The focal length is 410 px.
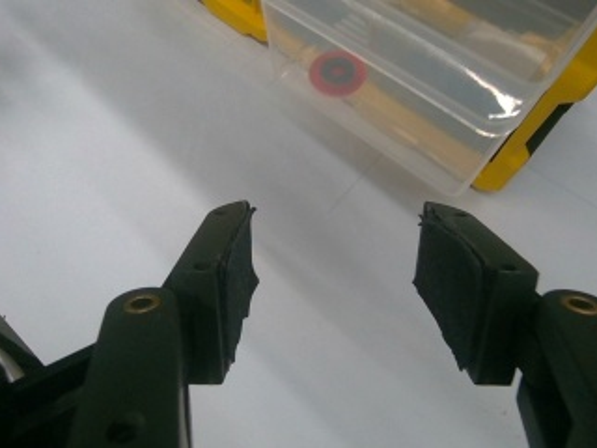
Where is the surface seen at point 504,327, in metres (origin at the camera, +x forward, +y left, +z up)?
(0.076, -0.039, -0.020)

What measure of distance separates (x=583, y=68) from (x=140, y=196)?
11.65 inches

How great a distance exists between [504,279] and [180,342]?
57 mm

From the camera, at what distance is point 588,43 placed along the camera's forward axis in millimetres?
183

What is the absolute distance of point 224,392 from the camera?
264 millimetres

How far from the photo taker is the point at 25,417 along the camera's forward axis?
6.2 cm

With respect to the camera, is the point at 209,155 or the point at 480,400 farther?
the point at 209,155

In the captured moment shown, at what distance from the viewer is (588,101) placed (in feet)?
1.140

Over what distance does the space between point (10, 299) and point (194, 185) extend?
153mm

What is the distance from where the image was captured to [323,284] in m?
0.291

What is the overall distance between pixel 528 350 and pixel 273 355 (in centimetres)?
21.8

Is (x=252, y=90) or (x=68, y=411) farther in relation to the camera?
(x=252, y=90)

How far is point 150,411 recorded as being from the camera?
0.050 m

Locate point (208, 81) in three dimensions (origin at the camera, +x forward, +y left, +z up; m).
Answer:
(0.365, 0.081, 0.129)

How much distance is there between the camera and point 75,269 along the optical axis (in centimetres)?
29.8

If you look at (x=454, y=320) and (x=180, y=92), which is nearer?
(x=454, y=320)

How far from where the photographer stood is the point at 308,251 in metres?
0.301
